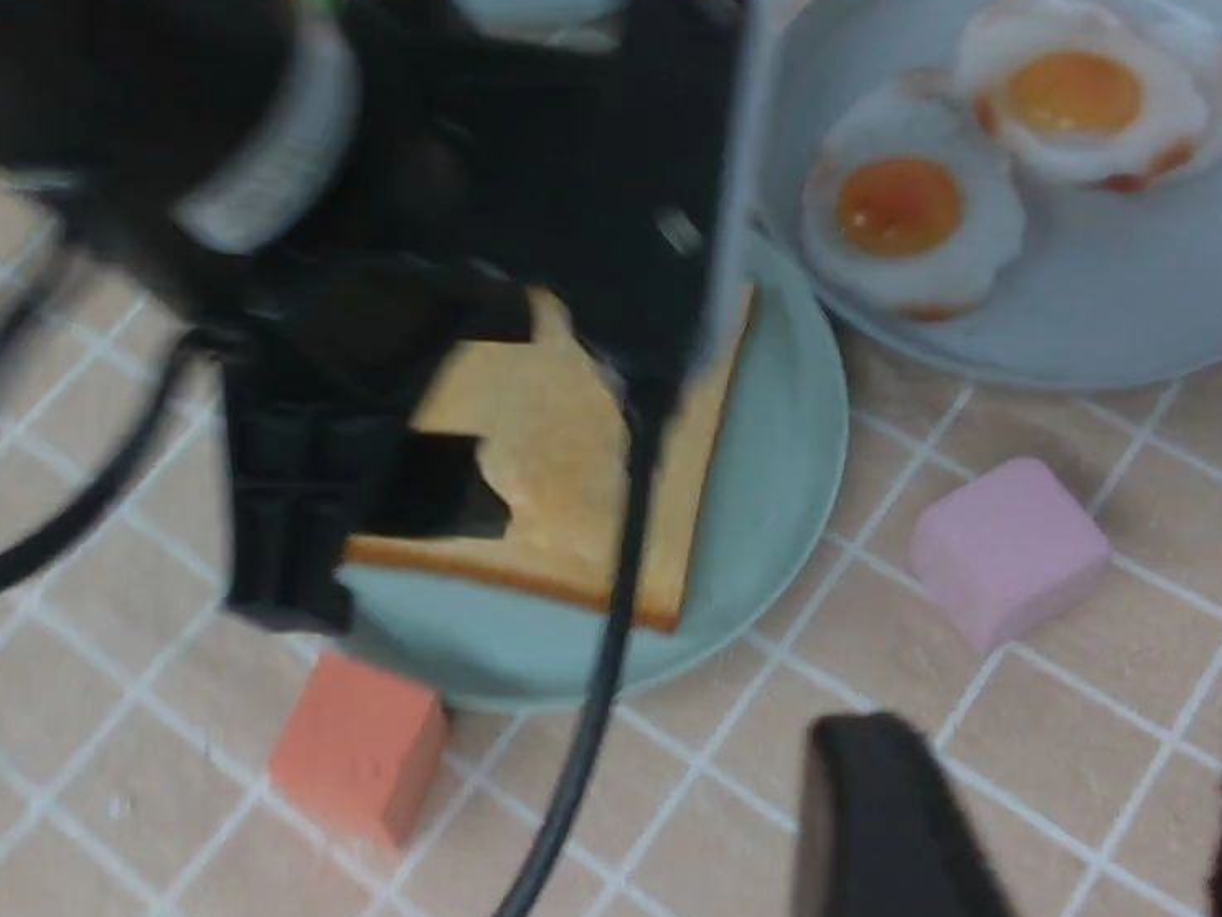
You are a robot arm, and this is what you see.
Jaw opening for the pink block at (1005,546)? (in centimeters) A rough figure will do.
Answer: 5 cm
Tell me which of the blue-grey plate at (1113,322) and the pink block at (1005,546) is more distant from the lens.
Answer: the blue-grey plate
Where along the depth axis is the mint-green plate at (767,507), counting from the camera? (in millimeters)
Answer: 444 mm
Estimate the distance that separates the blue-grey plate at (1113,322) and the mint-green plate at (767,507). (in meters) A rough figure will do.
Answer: 0.12 m
